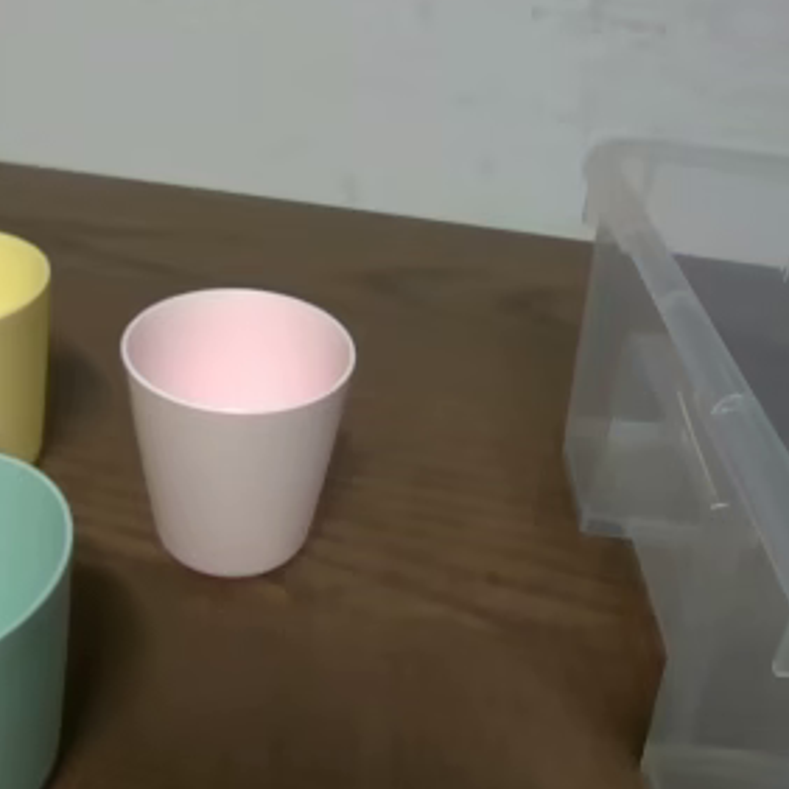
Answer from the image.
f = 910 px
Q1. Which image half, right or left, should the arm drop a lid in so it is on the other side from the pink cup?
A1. Right

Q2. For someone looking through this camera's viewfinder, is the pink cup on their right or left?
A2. Left

